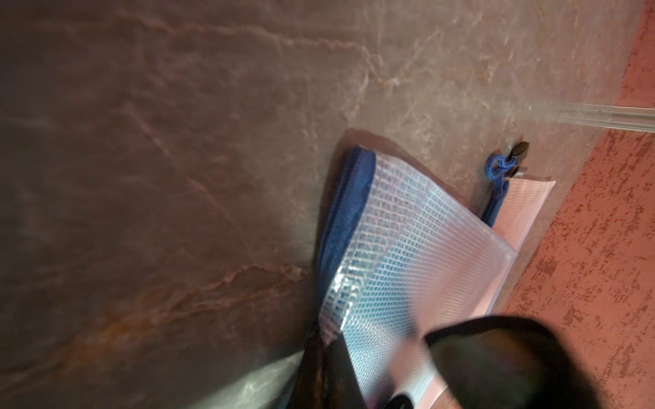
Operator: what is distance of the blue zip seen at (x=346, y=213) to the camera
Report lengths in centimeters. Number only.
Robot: 7.6
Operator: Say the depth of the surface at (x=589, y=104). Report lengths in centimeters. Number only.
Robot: 28.5
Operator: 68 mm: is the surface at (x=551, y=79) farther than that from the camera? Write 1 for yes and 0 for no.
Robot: 1
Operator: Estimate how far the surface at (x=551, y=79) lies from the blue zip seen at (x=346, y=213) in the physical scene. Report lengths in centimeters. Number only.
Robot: 19.8
